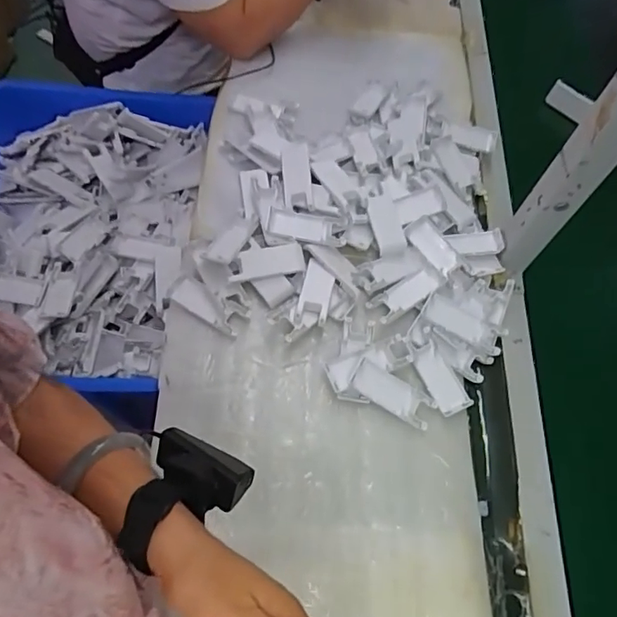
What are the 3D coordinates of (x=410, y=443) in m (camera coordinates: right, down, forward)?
(0.115, 0.152, 0.581)

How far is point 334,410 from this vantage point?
591 mm

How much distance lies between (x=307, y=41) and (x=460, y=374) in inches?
25.72

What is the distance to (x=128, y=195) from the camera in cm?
86.6

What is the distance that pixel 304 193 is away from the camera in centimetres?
68.2

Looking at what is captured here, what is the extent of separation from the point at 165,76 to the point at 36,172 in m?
0.310

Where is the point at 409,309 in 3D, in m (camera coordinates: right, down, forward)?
(0.127, 0.001, 0.647)

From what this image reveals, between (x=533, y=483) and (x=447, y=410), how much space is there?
127 millimetres

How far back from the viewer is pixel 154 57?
95.4cm

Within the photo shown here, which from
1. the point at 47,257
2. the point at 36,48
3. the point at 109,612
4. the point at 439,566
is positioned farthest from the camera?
the point at 36,48

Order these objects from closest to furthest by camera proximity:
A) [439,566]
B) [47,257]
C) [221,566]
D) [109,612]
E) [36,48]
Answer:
[109,612] → [221,566] → [439,566] → [47,257] → [36,48]

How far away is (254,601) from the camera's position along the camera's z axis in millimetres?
289

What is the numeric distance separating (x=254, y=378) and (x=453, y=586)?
0.989ft

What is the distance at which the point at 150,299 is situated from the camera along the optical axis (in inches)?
29.83

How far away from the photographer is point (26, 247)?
0.783 m

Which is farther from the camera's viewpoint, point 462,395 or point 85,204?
point 85,204

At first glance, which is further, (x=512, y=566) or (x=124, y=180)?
(x=124, y=180)

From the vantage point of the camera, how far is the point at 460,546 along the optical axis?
1.769ft

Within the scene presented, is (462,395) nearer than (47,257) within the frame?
Yes

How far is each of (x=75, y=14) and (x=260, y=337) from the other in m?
0.735

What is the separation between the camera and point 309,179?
2.275 feet

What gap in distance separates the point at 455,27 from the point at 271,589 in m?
0.928

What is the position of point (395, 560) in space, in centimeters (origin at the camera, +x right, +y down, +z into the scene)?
(8.8, 25.7, 52.3)
